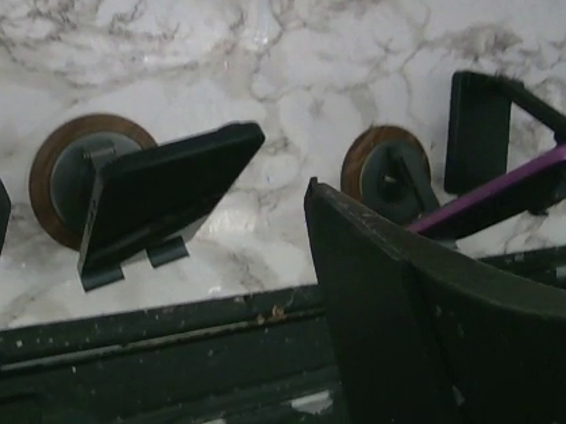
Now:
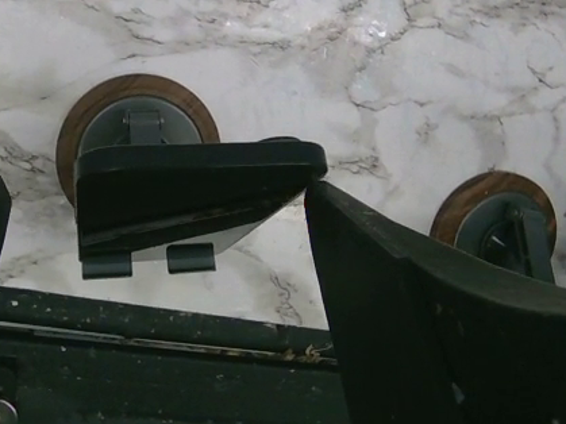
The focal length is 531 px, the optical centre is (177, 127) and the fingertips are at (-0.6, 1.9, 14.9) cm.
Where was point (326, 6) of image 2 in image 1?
[217, 28]
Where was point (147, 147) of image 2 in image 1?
[133, 154]
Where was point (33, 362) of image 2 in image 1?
[50, 389]
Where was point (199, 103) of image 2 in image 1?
[139, 128]
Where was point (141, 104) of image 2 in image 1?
[93, 139]
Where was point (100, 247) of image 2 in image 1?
[96, 262]
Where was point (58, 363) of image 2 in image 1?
[72, 383]
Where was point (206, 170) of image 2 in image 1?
[179, 161]
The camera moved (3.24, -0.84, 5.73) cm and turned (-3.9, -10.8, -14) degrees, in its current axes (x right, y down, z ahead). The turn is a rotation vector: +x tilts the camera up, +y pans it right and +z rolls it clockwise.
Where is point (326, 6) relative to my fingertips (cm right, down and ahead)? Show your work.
Match in image 1: (217, 28)
Lens distortion: small
Without the rotation = (217, 28) rotated by (3.9, 10.8, 14) degrees = (350, 12)
Shift in x = 350 - 326 = 24 px
Pixels from centre = 350 - 177 = 173 px
Depth = (focal length × move right - pixels from centre × move ahead) / shift = (531 × 3.24 - 173 × 5.73) / 24 = (1720.44 - 991.29) / 24 = 729.15 / 24 = 30.4 cm
Right of the camera = (x - centre x) × depth / focal length = (326 - 177) × 30.4 / 531 = 8.5 cm
Down from the camera = (y - centre y) × depth / focal length = (6 - 127) × 30.4 / 531 = -6.9 cm
From the fingertips = (right, down, depth) - fingertips = (8.5, -6.9, 30.4) - (-0.6, 1.9, 14.9) = (9.1, -8.8, 15.5) cm
Between the fingers? no
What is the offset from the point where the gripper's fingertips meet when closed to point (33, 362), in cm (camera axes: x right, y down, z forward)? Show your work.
Match in image 1: (50, 389)
Lens distortion: small
Without the rotation = (50, 389) rotated by (3.9, 10.8, 14) degrees = (102, 313)
Shift in x = 102 - 33 = 69 px
Pixels from centre = 102 - 177 = -75 px
Depth = (focal length × move right - pixels from centre × move ahead) / shift = (531 × 3.24 - (-75) × 5.73) / 69 = (1720.44 - (-429.75)) / 69 = 2150.19 / 69 = 31.2 cm
Right of the camera ≈ -8.6 cm
Down from the camera ≈ 13.9 cm
From the fingertips = (right, down, depth) - fingertips = (-8.6, 13.9, 31.2) - (-0.6, 1.9, 14.9) = (-8.0, 12.0, 16.3) cm
Between the fingers? no
